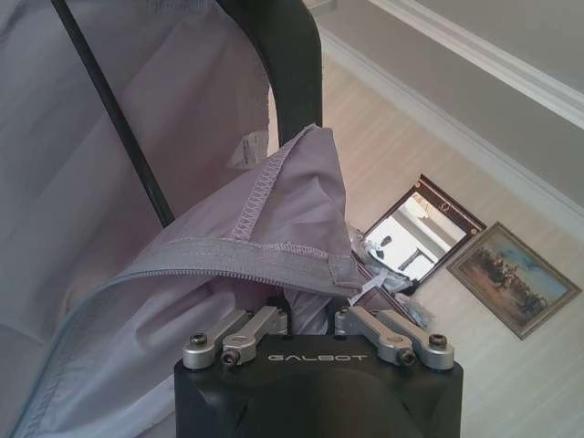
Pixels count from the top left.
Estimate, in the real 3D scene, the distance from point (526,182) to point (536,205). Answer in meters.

0.23 m.

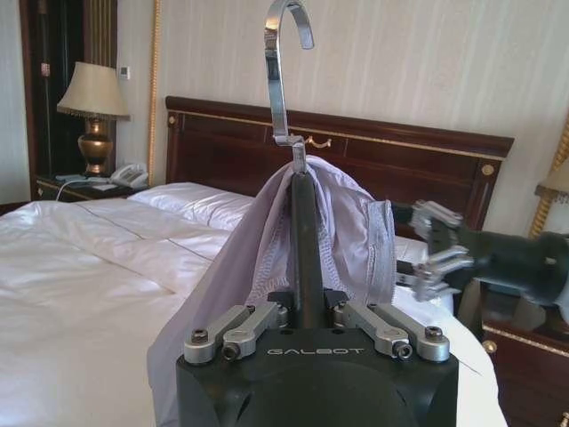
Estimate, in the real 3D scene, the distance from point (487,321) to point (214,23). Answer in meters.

2.10 m.

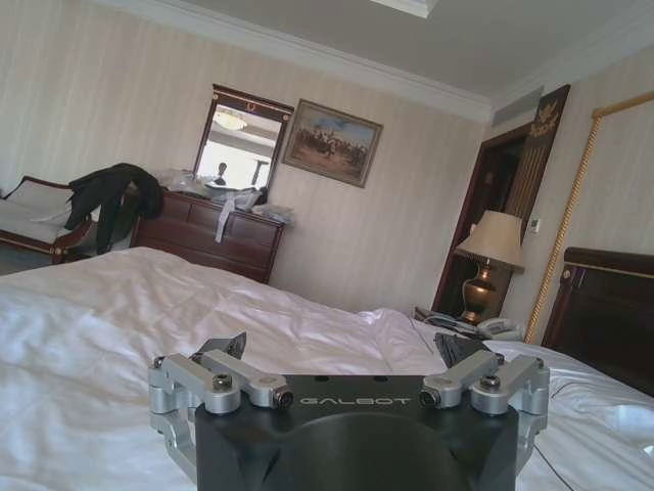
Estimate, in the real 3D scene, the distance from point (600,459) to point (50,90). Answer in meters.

4.52 m.

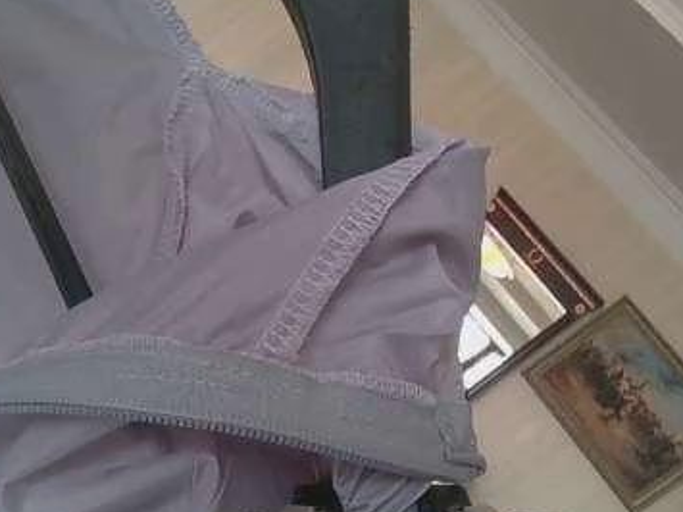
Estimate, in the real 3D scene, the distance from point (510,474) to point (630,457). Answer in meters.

0.54 m.

